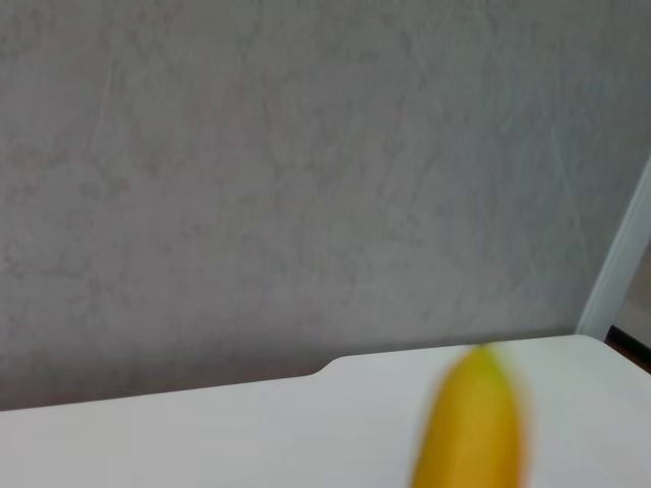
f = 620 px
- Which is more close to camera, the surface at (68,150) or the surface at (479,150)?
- The surface at (68,150)
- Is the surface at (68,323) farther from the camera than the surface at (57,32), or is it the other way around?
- The surface at (68,323)
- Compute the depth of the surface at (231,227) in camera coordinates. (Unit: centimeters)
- Around 52.2 centimeters
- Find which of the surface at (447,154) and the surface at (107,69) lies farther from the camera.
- The surface at (447,154)
